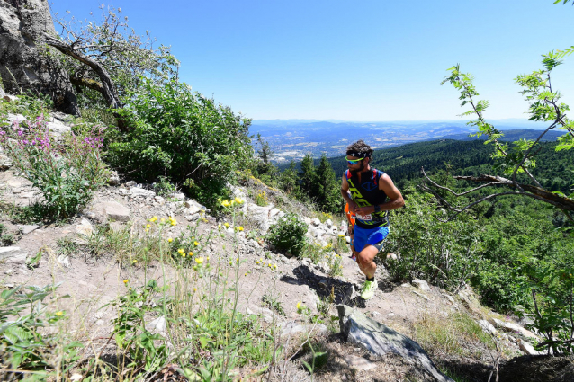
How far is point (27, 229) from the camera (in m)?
2.738
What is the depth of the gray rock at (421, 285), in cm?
468.6
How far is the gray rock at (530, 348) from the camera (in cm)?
355.7
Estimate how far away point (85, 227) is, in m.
3.062
